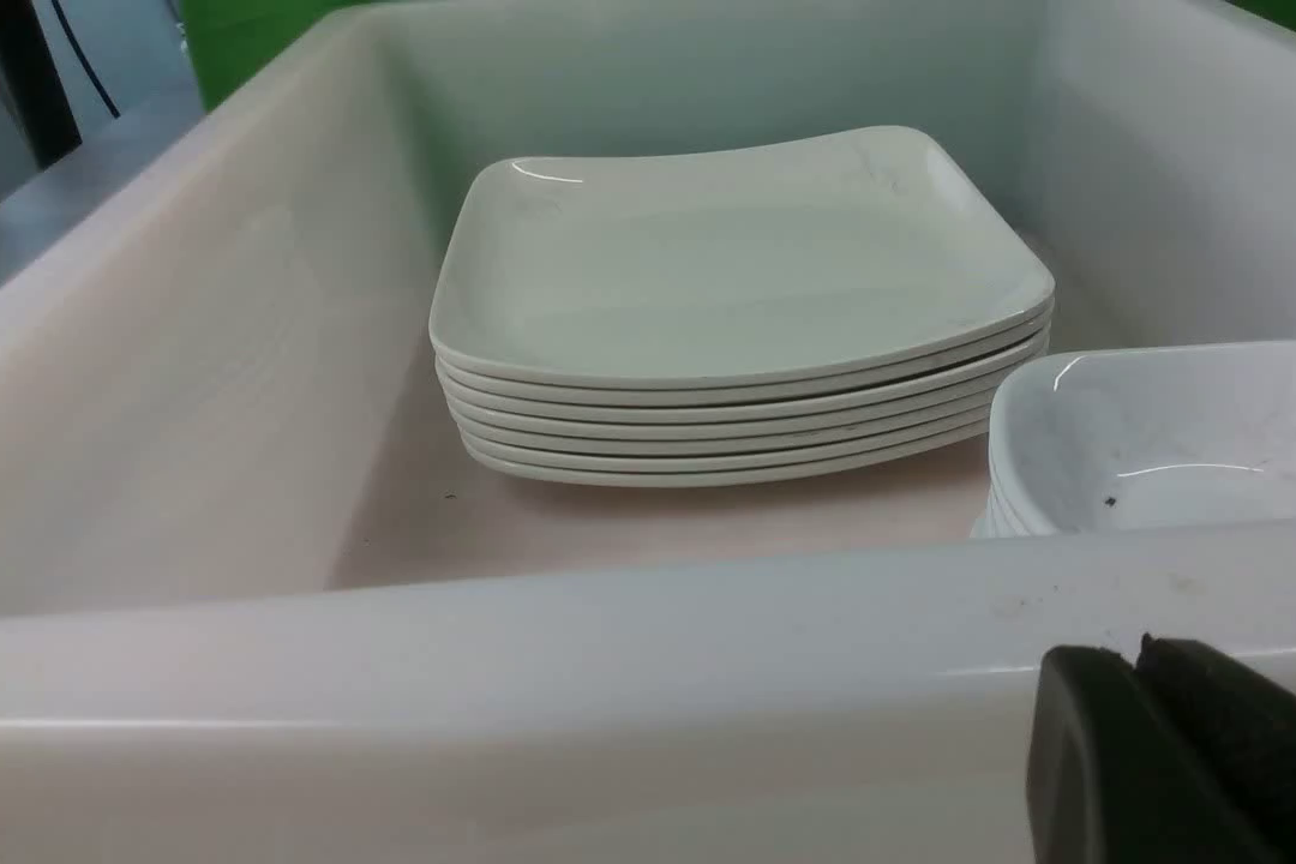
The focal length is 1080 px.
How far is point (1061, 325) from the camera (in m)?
0.513
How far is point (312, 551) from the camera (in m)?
0.370
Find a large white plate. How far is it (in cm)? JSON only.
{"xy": [804, 259], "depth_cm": 47.1}
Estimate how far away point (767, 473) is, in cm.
37.7
